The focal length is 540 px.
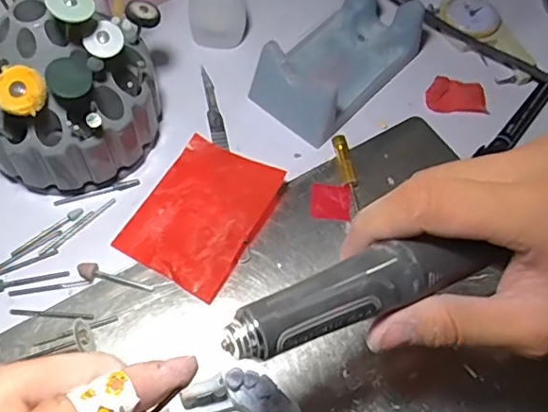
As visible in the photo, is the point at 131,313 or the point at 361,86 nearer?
the point at 131,313

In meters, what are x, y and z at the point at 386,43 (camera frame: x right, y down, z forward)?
(0.073, -0.105, 0.365)

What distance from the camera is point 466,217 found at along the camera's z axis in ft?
0.65

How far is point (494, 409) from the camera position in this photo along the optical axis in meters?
0.27

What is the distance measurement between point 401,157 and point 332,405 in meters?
0.16

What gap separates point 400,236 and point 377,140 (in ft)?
0.48

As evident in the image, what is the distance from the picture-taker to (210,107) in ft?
1.14

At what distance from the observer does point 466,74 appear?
38.3 centimetres

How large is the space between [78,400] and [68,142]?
157mm

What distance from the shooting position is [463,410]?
0.27 m

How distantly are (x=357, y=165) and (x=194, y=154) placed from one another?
99 millimetres

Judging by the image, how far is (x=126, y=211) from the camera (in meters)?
0.31

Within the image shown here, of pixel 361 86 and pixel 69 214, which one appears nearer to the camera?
pixel 69 214

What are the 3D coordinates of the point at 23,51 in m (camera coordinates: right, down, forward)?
(-0.121, -0.074, 0.258)

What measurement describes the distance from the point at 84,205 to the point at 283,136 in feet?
0.42

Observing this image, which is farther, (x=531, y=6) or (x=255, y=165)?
(x=531, y=6)

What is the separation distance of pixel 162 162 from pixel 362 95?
0.437ft

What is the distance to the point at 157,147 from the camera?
328 mm

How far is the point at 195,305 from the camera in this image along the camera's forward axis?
0.28 metres

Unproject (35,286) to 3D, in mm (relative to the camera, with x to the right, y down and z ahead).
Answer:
(-127, 43, 280)

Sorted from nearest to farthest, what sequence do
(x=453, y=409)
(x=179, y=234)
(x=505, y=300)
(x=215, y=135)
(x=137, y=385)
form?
(x=137, y=385) < (x=505, y=300) < (x=453, y=409) < (x=179, y=234) < (x=215, y=135)

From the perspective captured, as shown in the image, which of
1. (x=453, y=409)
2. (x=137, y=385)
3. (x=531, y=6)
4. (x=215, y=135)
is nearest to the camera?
(x=137, y=385)

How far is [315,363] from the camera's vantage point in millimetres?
272
